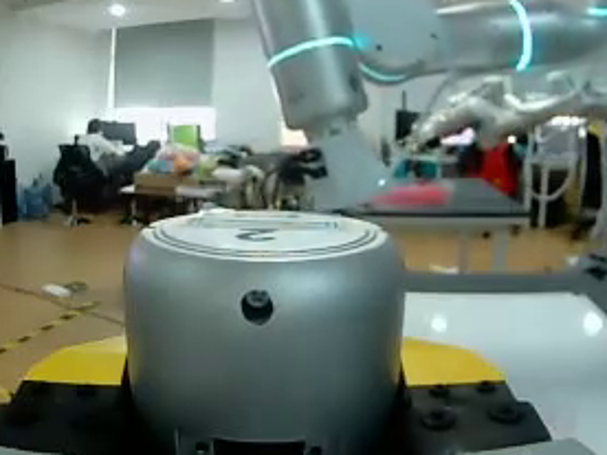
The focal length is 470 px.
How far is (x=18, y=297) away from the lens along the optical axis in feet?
8.127

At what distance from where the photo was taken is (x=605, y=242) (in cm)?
203.0

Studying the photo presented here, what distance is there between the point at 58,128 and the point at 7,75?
97.7 centimetres

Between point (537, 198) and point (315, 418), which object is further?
point (537, 198)

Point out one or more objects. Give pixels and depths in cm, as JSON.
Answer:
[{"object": "probe", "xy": [262, 348], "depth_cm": 7.2}]

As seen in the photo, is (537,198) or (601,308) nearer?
(601,308)

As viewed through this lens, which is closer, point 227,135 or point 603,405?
point 603,405

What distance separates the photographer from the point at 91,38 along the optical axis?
205.07 inches

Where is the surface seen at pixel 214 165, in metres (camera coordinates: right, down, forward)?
(-0.521, -0.355, 2.678)

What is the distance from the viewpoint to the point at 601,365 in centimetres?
47.9

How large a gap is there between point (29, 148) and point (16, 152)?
198mm

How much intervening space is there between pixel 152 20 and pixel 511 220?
481.6cm

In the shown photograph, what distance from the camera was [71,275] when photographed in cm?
300.7

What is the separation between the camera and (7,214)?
4343 mm

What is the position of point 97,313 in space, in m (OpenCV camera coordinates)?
(-1.158, 0.531, 2.469)

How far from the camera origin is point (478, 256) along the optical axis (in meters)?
3.229

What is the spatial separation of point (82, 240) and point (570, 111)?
392.4cm

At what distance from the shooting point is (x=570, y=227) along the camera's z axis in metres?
4.253
